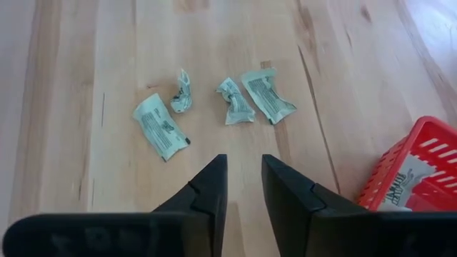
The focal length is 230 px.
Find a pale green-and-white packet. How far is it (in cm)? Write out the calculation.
Pixel: (168, 140)
Edge pixels: (146, 137), (172, 119)
Span in the image = √((172 − 146)² + (137 − 119)²) = 32 px
Real span ≈ 2.9 cm
Depth = focal length × real span / span in the image = 230 × 2.9 / 32 = 20.8 cm
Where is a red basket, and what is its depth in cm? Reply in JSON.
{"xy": [429, 143], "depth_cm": 16.7}
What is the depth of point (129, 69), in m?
0.24
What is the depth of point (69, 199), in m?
0.20
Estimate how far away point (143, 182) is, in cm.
20.8
